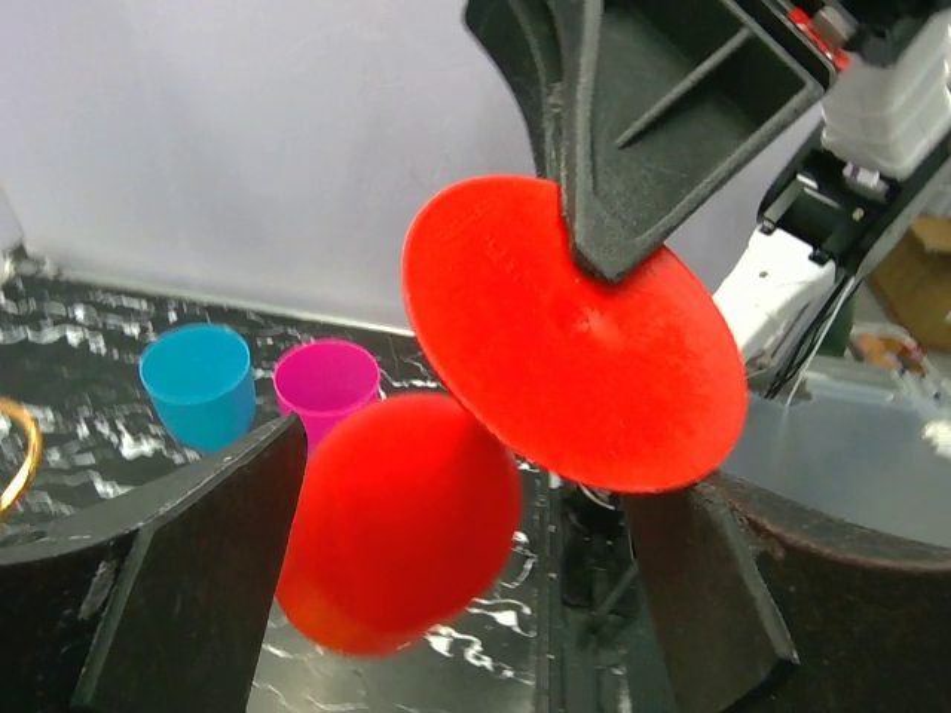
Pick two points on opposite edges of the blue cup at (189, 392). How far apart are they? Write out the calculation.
Physical size ≈ 7.9 cm
Endpoints: (155, 410), (250, 362)
Size in the image = sqrt((250 - 155)^2 + (410 - 362)^2) = 106 px
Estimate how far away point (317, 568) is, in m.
0.167
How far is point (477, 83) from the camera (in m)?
0.578
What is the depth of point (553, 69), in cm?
15.9
